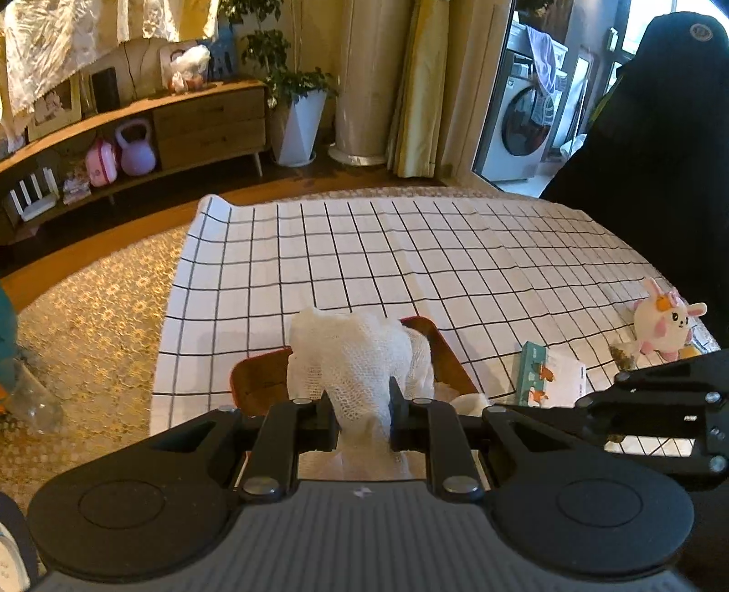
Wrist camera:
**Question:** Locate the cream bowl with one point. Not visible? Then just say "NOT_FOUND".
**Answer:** NOT_FOUND

**Question:** distance from camera to point [490, 79] (meters)?
**Answer:** Depth: 1.2 m.

**Question:** Is a white gauze cloth in the frame?
**Answer:** yes

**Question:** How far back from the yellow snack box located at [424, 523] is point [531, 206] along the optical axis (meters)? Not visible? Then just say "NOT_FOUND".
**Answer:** NOT_FOUND

